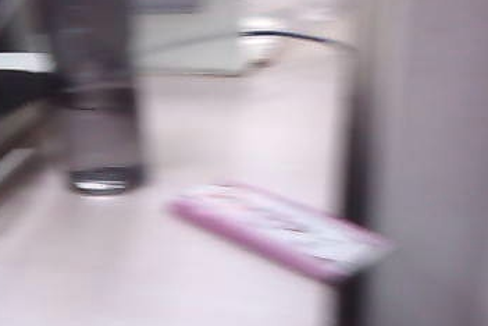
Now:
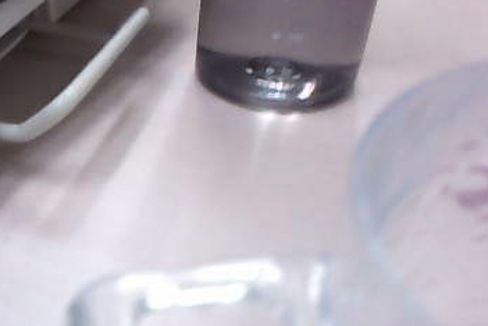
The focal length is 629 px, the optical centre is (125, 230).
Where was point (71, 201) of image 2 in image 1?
out of view
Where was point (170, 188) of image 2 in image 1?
[35, 236]
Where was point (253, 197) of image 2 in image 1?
[78, 236]
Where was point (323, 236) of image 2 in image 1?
[108, 249]
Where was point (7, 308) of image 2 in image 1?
out of view
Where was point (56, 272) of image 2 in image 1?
out of view
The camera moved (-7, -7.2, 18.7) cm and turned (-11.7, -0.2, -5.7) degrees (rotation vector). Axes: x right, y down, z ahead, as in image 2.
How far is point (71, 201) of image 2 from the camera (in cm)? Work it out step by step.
Match in image 1: out of view, so can't triangulate
Depth by eye ≈ 21.5 cm
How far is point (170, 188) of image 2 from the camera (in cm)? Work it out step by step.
Match in image 1: (35, 236)
Lens distortion: small
Without the rotation = (35, 236) rotated by (11.7, 0.2, 5.7) degrees = (42, 97)
Parallax in x = 42 − 170 = -128 px
Pixels from centre = 42 − 125 = -83 px
Depth = (focal length × move right − pixels from centre × move ahead) / parallax = (629 × (-7) − (-83) × 18.7) / (-128) = (-4403 − (-1552.1)) / (-128) = -2850.9 / (-128) = 22.3 cm
